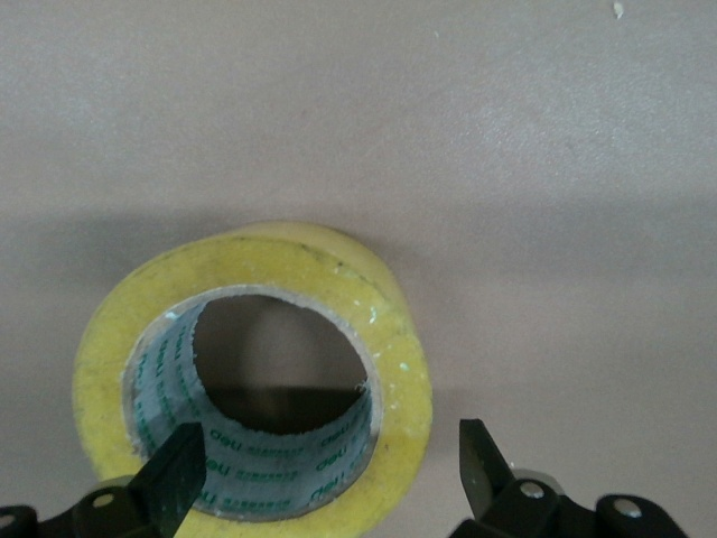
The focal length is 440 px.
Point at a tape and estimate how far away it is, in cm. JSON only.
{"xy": [329, 481], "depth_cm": 14.1}
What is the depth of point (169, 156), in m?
0.156
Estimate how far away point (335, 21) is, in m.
0.146
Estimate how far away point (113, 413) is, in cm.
12.7
